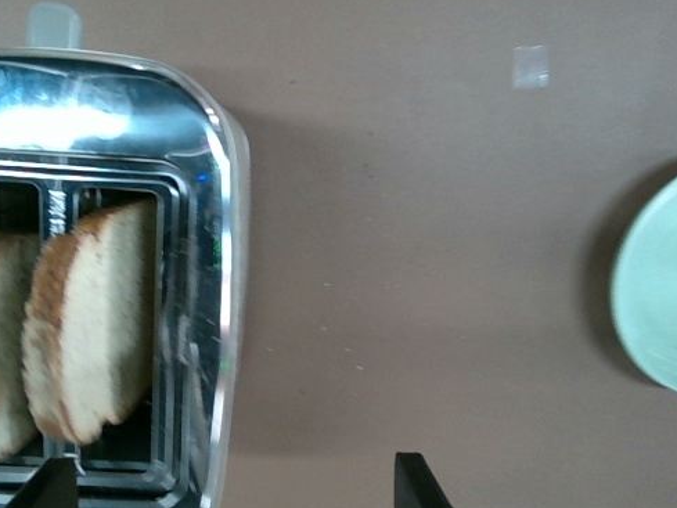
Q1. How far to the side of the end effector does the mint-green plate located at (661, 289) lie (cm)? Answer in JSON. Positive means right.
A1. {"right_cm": 31.9}

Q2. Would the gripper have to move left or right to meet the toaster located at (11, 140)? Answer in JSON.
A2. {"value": "left"}

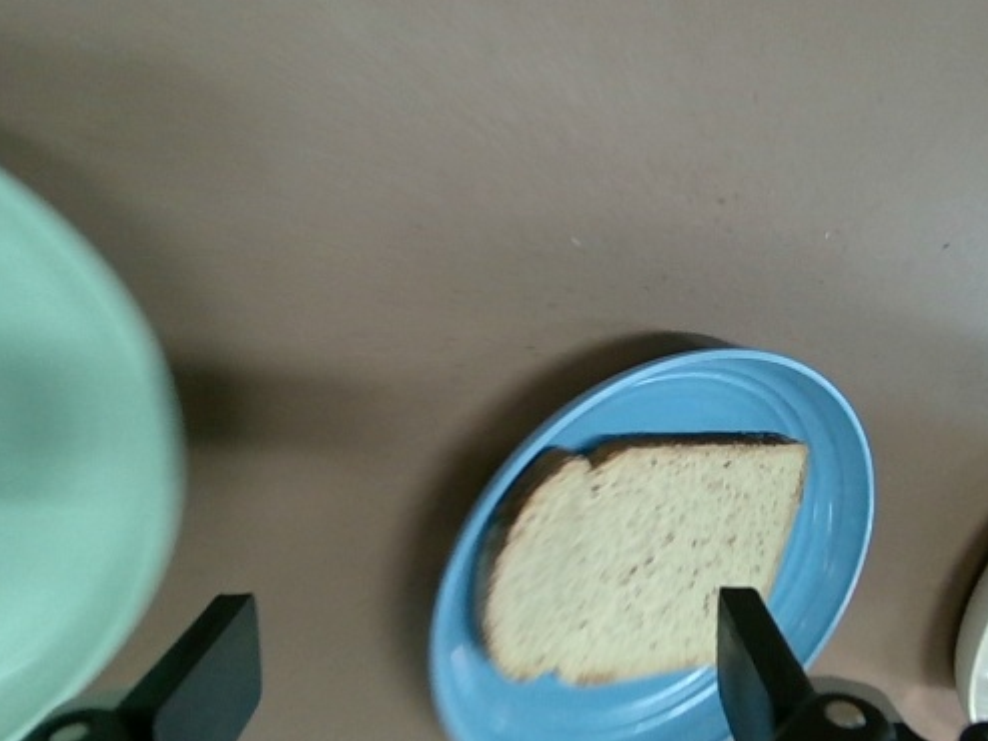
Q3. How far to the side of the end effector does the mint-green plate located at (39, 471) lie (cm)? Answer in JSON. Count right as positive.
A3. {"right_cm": -12.8}

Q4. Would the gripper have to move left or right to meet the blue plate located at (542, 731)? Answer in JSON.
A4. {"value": "right"}

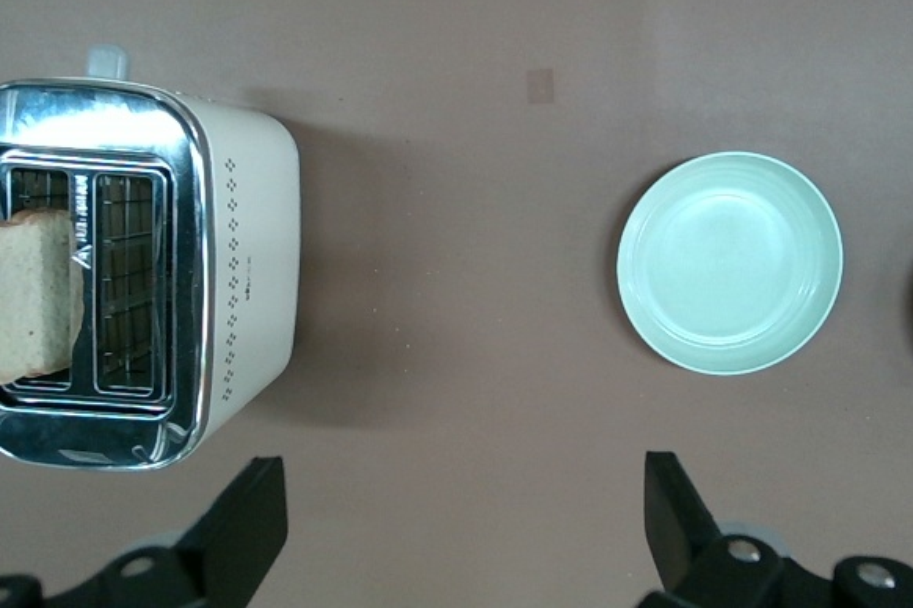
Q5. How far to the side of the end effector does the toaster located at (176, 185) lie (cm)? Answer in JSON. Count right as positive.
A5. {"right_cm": -19.0}

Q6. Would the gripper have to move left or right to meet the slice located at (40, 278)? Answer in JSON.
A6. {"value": "left"}

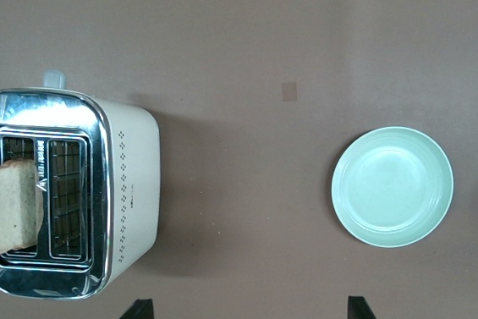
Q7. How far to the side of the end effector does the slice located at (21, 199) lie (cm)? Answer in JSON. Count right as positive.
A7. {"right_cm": -27.8}

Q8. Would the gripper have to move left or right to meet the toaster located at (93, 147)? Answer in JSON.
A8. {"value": "left"}

